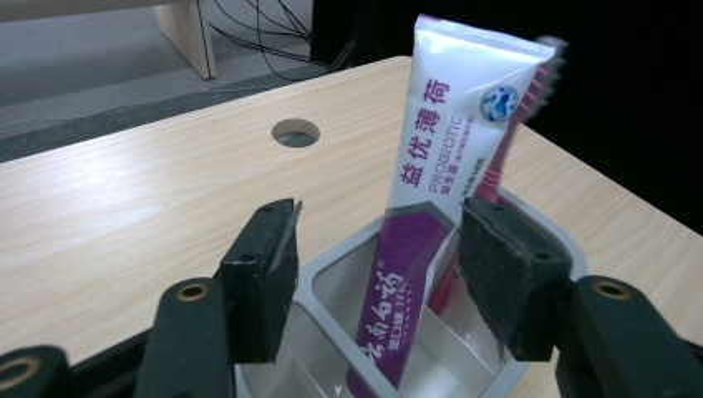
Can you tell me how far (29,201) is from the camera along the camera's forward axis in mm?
273

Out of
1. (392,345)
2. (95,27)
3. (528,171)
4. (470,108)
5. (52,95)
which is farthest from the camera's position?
(95,27)

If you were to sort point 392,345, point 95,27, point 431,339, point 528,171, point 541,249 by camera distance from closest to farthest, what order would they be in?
1. point 541,249
2. point 392,345
3. point 431,339
4. point 528,171
5. point 95,27

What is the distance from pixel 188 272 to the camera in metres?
0.250

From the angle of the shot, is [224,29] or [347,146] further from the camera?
[224,29]

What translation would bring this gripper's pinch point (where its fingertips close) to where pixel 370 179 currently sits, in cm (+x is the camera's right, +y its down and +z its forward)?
(0.9, -2.4, 22.6)

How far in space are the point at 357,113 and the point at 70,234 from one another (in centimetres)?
28.7

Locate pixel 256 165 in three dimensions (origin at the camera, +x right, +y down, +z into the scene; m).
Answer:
(-0.086, -0.031, 0.332)

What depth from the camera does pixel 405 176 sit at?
135 millimetres

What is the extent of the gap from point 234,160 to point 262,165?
2.7cm

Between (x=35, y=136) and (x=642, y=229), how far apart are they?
1.577 meters

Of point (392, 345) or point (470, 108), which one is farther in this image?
point (392, 345)

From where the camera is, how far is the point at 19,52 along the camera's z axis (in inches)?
58.86

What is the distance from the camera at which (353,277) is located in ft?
0.525

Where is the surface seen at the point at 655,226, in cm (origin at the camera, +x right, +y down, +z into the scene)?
(29.2, 2.7, 33.9)

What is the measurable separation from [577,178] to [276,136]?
1.046 ft

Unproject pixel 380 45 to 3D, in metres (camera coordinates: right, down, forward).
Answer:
(0.104, -0.518, 1.215)

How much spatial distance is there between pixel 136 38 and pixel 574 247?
6.749ft

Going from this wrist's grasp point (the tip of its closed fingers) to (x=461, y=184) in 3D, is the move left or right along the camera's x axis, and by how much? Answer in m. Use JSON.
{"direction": "right", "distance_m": 0.031}

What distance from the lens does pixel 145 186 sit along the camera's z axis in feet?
0.979

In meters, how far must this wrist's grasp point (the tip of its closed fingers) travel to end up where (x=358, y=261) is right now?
0.049

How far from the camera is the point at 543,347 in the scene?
73 mm

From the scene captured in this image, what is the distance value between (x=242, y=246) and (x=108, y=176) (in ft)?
0.955

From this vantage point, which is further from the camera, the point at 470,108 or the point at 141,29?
the point at 141,29

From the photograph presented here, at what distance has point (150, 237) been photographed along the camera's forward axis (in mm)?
266

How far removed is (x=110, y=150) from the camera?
0.322 m

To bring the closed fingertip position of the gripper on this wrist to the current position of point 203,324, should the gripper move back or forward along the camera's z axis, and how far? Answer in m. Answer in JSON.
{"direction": "back", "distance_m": 0.055}
